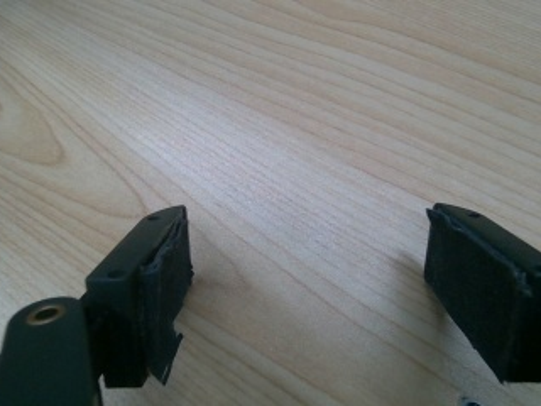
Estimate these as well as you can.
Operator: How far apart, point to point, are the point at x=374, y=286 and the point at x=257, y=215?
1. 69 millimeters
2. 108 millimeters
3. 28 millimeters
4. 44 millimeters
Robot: 4.
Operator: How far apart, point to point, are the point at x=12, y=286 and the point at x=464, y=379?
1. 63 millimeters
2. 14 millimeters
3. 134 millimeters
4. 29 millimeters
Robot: 3.
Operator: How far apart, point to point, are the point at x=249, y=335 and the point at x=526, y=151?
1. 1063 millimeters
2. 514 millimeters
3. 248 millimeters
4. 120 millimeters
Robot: 4.
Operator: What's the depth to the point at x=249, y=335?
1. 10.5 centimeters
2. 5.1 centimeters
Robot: 1.
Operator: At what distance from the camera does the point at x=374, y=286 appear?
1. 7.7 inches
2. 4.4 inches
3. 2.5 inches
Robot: 2.
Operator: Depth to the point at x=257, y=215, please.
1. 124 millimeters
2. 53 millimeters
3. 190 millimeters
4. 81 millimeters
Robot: 1.
